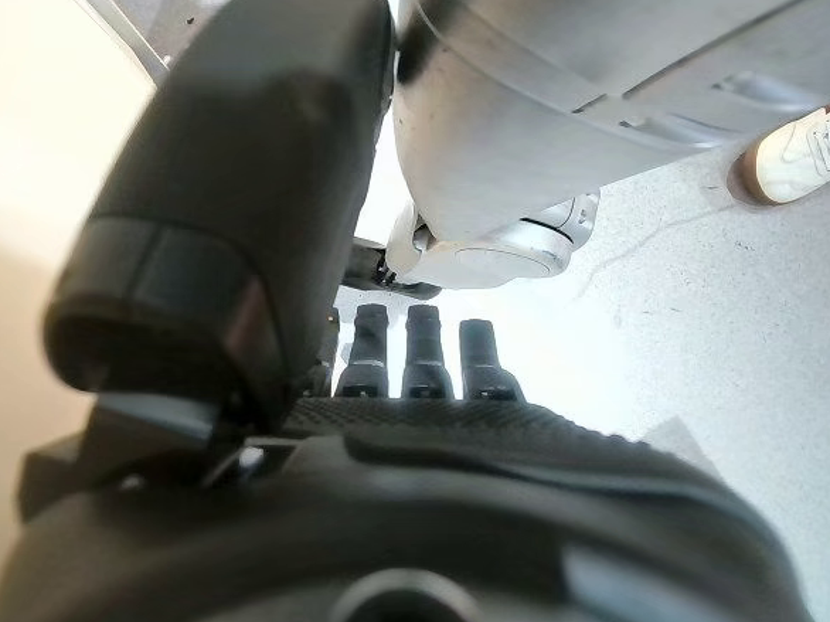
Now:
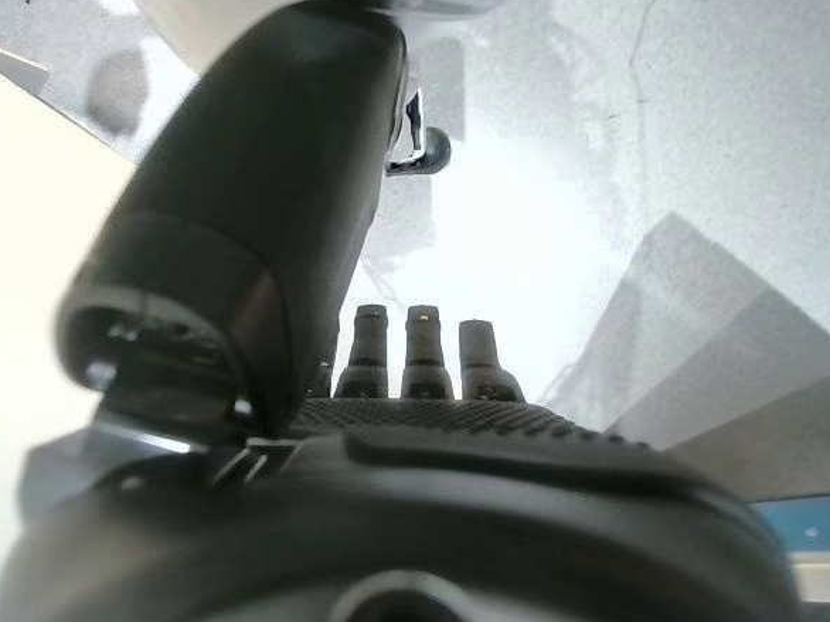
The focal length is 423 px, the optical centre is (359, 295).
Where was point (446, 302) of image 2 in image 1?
hidden
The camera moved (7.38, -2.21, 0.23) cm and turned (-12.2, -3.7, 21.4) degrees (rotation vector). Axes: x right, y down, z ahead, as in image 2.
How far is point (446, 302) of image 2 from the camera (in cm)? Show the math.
In image 1: hidden, so can't triangulate
Depth ≈ 62.6 cm
